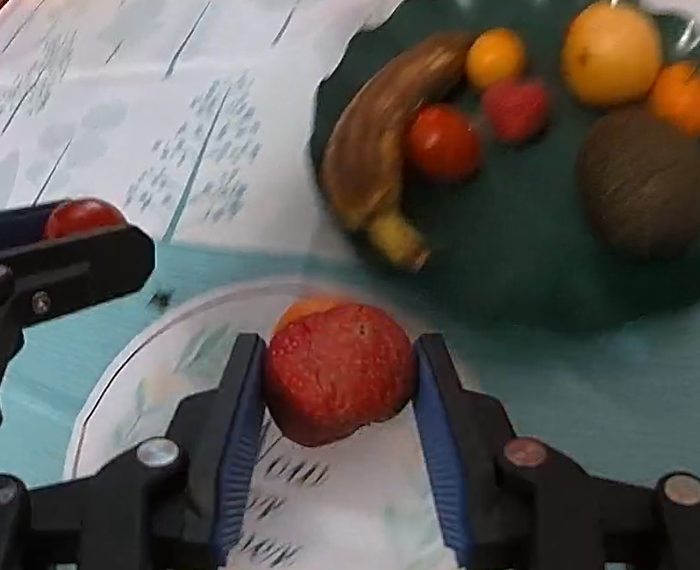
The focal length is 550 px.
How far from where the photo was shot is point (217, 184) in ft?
0.98

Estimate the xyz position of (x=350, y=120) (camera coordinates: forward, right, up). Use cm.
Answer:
(24.3, 0.0, 7.5)

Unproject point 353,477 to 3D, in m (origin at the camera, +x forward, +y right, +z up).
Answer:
(0.213, 0.002, -0.079)

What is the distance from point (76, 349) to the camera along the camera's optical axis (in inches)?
10.60

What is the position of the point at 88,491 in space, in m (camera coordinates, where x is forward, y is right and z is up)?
(0.072, -0.039, -0.033)

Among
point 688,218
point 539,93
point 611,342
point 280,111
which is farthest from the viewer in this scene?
point 280,111

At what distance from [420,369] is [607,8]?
0.22 meters

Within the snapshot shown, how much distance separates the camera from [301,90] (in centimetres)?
32.2

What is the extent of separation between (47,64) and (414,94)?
1.221 feet

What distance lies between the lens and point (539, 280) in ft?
0.74

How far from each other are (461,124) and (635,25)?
10.4 centimetres

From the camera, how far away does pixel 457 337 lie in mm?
231

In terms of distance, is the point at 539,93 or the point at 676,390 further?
the point at 539,93

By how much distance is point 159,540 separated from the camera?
0.234 ft

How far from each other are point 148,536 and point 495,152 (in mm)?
241

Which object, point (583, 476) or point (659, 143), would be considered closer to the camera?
point (583, 476)

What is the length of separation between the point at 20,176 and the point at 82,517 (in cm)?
36.5

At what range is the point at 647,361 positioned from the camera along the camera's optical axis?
0.21 m

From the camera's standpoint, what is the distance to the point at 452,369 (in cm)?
10.7

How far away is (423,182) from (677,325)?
5.46 inches

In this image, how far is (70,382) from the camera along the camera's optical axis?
260mm

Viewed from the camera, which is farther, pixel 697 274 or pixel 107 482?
pixel 697 274

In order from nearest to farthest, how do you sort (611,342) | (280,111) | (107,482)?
(107,482) → (611,342) → (280,111)
